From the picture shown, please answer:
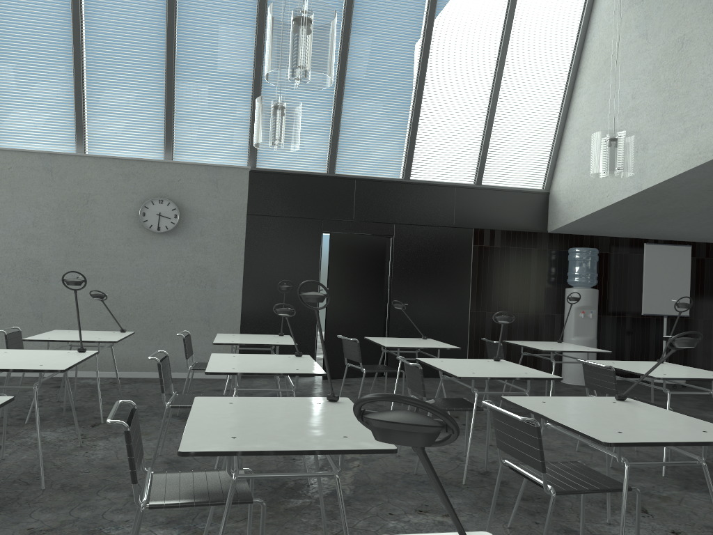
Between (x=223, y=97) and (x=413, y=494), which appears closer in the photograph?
(x=413, y=494)

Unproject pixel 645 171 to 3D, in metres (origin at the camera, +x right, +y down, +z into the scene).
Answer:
(3.02, -1.01, 6.46)

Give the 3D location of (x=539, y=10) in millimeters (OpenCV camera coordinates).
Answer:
(2279, -3196, 7671)

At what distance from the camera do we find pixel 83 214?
7018 millimetres

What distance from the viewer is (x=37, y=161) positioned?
6.95 metres

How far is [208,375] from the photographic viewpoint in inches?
286

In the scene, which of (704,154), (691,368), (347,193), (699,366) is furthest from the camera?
(699,366)

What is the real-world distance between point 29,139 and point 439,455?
5862 millimetres

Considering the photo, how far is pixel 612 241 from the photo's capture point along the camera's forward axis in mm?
8554

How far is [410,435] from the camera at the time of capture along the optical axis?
2.69ft

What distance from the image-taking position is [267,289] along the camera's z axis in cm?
762

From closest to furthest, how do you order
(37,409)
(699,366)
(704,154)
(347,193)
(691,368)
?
(37,409) < (691,368) < (704,154) < (347,193) < (699,366)

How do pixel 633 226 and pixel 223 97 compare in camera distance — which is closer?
pixel 223 97

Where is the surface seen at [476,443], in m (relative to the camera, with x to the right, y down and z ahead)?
(0.93, 1.36, 4.76)

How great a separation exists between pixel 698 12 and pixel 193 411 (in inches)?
236

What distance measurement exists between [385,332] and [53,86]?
16.0 feet

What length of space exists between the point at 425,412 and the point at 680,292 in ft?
14.9

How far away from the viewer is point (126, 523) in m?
2.98

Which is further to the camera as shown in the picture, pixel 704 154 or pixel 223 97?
pixel 223 97

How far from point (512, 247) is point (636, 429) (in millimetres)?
5933

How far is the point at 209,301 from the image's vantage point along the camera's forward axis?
7271mm

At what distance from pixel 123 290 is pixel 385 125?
3.73m

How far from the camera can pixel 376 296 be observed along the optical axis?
311 inches
